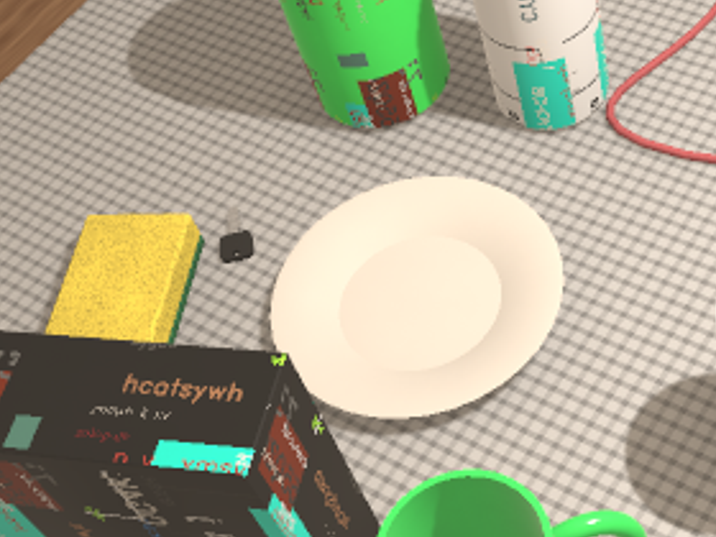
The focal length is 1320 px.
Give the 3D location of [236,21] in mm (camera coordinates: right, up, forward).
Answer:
(-75, 156, 876)

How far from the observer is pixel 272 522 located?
51.1 centimetres

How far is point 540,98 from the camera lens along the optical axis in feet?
2.394

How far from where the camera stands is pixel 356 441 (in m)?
0.660

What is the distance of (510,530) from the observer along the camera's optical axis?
542mm

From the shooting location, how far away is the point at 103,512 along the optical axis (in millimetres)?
543

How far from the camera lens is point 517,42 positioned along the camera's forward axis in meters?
0.701

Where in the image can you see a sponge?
[129, 277]

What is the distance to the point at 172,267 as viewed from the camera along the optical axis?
0.728 metres

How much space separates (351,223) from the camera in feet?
2.401
